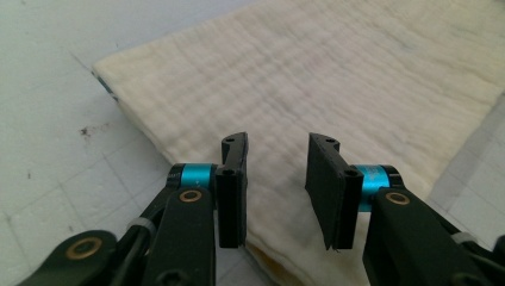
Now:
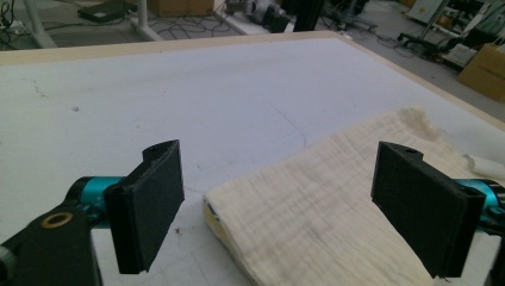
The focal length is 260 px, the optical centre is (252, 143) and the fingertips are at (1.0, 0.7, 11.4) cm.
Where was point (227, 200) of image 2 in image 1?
[133, 71]
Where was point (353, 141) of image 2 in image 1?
out of view
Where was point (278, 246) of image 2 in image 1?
[221, 127]
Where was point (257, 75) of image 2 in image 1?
out of view
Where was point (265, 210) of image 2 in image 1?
[200, 80]
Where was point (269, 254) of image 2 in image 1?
[208, 139]
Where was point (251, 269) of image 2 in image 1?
[179, 162]
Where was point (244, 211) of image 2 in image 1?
[164, 84]
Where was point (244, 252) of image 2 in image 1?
[164, 139]
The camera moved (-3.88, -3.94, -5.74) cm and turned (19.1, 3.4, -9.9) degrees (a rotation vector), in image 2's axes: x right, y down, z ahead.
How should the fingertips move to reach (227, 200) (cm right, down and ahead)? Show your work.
Match in image 1: (133, 71)
Lens distortion: small
Corrected for the turn = (133, 71) rotated by (-19.1, -3.4, 9.9) degrees = (127, 138)
Disparity in x = 127 - 227 = -100 px
Pixels from centre = 127 - 252 = -125 px
Depth = (focal length * move right - pixels from centre * move ahead) / disparity = (260 * (-3.88) - (-125) * (-5.74)) / (-100) = (-1008.8 - 717.5) / (-100) = -1726.3 / (-100) = 17.3 cm
Right of the camera = (x - centre x) * depth / focal length = (227 - 252) * 17.3 / 260 = -1.7 cm
Down from the camera = (y - centre y) * depth / focal length = (200 - 143) * 17.3 / 260 = 3.8 cm
From the fingertips = (right, down, depth) - fingertips = (-1.7, 3.8, 17.3) - (1.0, 0.7, 11.4) = (-2.7, 3.1, 5.9) cm
Is that point where the fingertips would close? no
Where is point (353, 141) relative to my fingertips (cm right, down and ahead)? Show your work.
Match in image 1: out of view, so can't triangulate
Depth by eye ≈ 26.5 cm
Right of the camera = (x - centre x) * depth / focal length = (353 - 252) * 26.5 / 260 = 10.3 cm
Down from the camera = (y - centre y) * depth / focal length = (141 - 143) * 26.5 / 260 = -0.2 cm
From the fingertips = (right, down, depth) - fingertips = (10.3, -0.2, 26.5) - (1.0, 0.7, 11.4) = (9.3, -0.9, 15.1) cm
Is that point where the fingertips would close? no
